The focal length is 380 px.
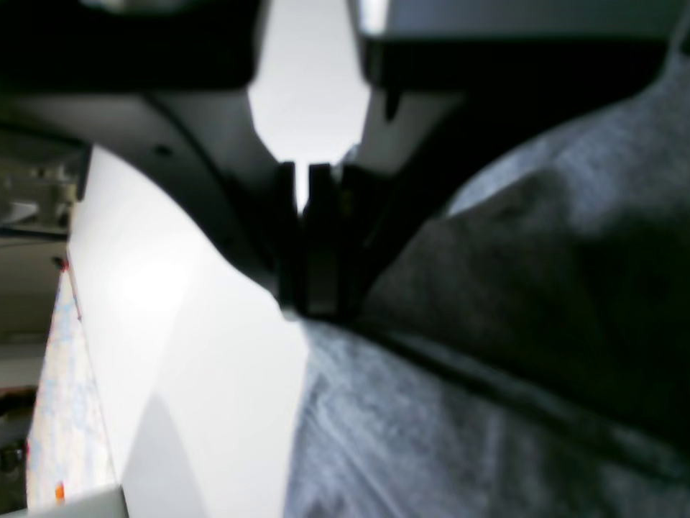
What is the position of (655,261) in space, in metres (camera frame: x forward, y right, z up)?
(0.150, 0.110, -0.001)

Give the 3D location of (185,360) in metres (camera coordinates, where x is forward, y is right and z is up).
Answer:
(0.416, -0.178, -0.113)

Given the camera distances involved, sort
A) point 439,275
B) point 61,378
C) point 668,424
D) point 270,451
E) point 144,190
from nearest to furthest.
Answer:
point 668,424
point 439,275
point 270,451
point 144,190
point 61,378

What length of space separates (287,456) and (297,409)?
0.038 m

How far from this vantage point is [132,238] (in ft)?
1.832

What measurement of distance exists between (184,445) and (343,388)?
259mm

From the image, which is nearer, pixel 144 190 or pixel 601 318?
pixel 601 318

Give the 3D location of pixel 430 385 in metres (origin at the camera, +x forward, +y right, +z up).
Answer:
(0.207, 0.044, -0.066)

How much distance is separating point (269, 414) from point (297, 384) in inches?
1.83

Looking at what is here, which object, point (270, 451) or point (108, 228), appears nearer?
point (270, 451)

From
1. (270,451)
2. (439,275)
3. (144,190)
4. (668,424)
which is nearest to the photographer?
(668,424)

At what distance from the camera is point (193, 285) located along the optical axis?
1.346 feet

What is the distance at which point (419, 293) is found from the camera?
0.700 ft

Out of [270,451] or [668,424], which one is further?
[270,451]

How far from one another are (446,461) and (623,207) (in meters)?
0.138

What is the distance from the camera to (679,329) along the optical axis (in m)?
0.144

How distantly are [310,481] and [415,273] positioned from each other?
6.51 inches

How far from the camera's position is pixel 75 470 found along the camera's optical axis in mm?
730

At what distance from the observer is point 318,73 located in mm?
284

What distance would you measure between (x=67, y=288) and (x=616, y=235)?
105.7 centimetres

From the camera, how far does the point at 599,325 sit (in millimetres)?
160

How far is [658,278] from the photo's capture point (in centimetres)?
14.9

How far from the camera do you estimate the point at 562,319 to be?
0.168 m
